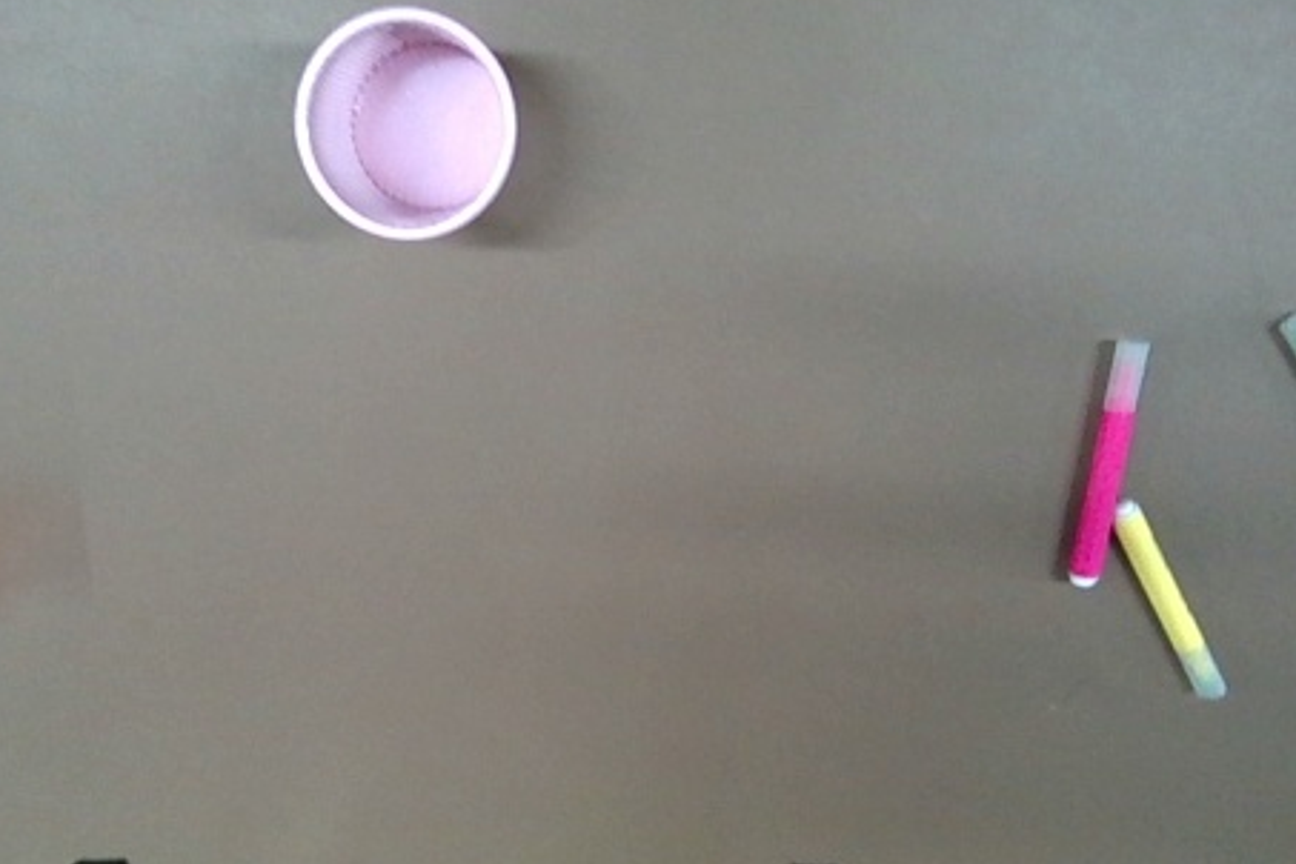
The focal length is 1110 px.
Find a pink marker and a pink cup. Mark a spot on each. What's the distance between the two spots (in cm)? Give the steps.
Pink marker: pixel (1128, 359), depth ~ 55.7 cm
Pink cup: pixel (401, 95), depth ~ 52.9 cm
Gap in the image plane ~ 38.4 cm
Depth gap = 55.7 - 52.9 = 2.8 cm
Total distance = sqrt(gap in the image plane**2 + depth gap**2) = sqrt(38.4**2 + 2.8**2) = 38.5 cm
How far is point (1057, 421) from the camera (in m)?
0.575
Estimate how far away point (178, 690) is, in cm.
64.4
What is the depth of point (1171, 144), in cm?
52.8
